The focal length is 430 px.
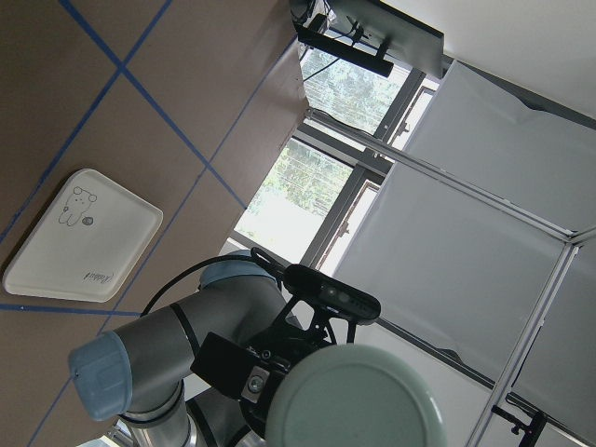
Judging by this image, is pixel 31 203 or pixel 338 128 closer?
pixel 31 203

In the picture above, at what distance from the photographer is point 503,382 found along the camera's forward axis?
1.220 metres

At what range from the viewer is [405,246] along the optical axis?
260.7cm

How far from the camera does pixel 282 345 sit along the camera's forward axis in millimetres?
360

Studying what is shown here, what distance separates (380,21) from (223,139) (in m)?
0.461

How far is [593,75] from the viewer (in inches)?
94.62

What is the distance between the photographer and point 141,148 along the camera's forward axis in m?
0.771

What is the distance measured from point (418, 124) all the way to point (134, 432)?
2810 mm

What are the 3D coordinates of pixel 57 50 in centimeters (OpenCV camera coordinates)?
(-29.6, -21.5, 52.9)

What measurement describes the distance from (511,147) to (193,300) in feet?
9.358

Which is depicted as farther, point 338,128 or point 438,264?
point 438,264

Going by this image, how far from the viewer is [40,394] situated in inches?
34.46

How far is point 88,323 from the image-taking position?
902 mm

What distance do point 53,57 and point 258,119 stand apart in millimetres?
650

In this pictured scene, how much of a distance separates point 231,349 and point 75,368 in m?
0.198

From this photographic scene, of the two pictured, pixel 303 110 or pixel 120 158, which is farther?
pixel 303 110

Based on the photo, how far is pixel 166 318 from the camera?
1.458ft

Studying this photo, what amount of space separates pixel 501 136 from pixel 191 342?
2.889m

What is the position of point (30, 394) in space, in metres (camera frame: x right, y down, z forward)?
(-0.524, 0.331, 0.842)

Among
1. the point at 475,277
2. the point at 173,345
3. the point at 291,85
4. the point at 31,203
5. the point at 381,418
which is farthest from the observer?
the point at 475,277

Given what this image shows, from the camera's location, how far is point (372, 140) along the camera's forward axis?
1411mm

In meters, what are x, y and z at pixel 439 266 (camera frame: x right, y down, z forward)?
(0.833, 0.245, 2.553)

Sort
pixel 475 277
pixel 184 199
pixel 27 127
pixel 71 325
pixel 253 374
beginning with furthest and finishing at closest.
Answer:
pixel 475 277, pixel 184 199, pixel 71 325, pixel 27 127, pixel 253 374
